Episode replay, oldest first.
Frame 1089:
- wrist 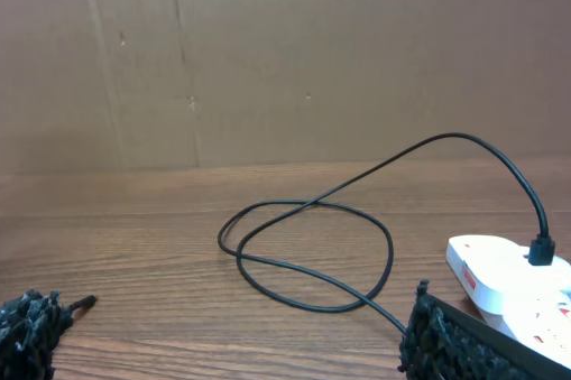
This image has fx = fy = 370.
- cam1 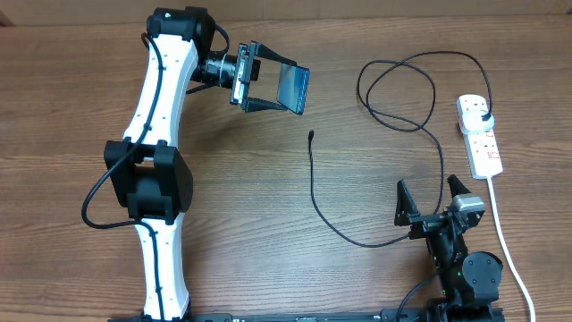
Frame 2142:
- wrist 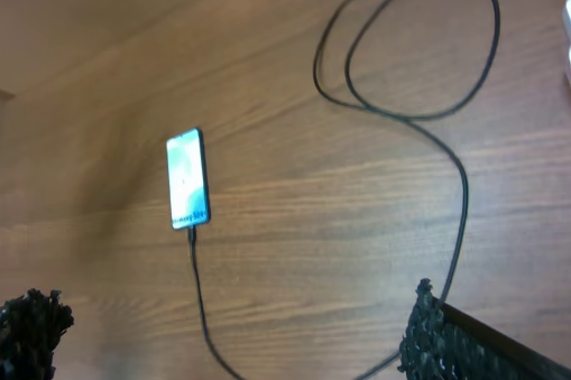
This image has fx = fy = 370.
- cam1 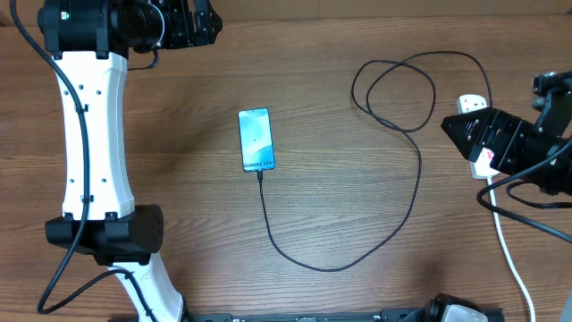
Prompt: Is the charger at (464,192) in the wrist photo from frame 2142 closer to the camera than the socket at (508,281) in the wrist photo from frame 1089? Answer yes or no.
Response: no

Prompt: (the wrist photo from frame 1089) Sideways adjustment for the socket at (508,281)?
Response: 206 millimeters right

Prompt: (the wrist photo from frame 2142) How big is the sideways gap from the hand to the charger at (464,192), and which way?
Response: 243 millimeters right

